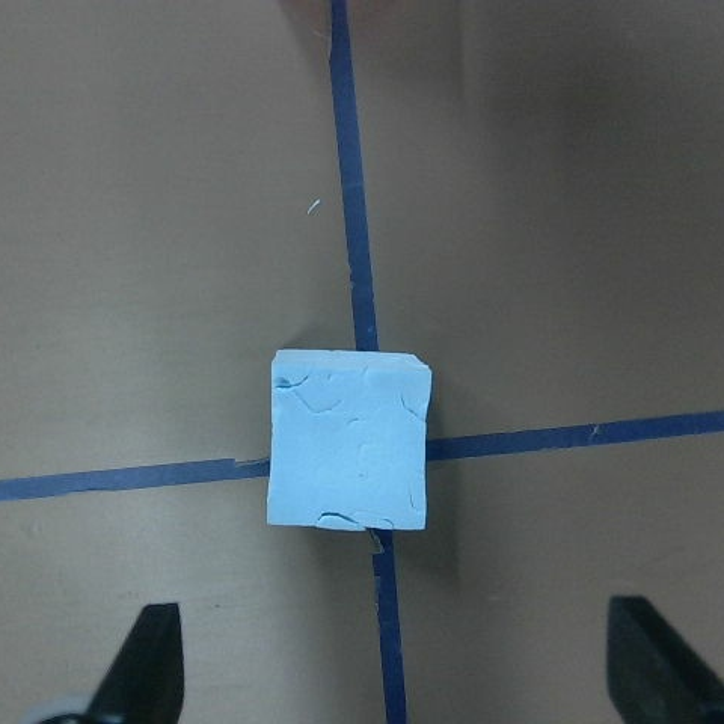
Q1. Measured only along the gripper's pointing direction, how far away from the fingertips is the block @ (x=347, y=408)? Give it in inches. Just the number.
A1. 3.9

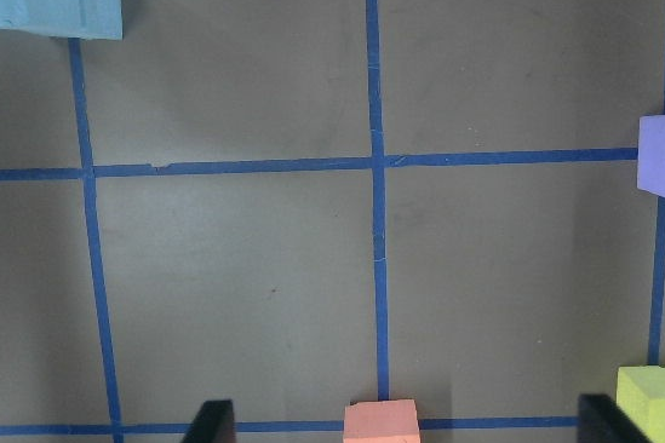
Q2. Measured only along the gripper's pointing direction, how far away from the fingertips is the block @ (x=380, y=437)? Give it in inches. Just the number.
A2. 10.6

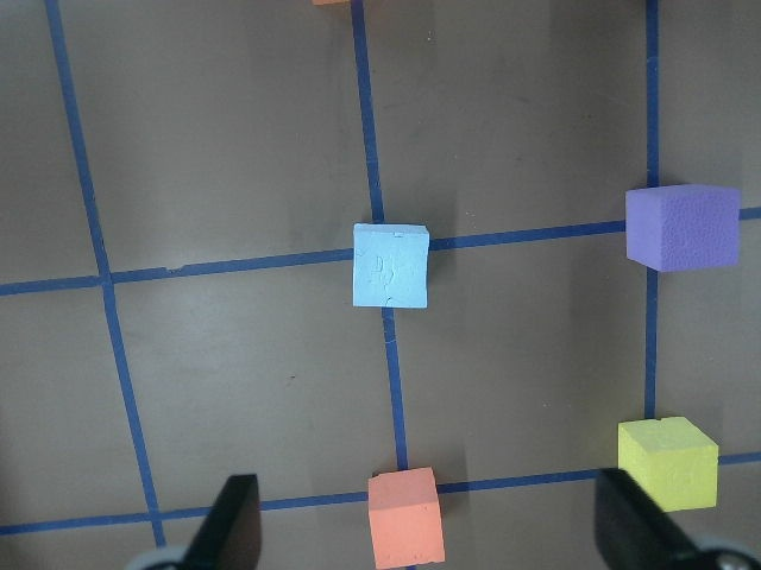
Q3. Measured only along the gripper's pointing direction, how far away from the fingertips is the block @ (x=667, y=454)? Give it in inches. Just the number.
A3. 11.6

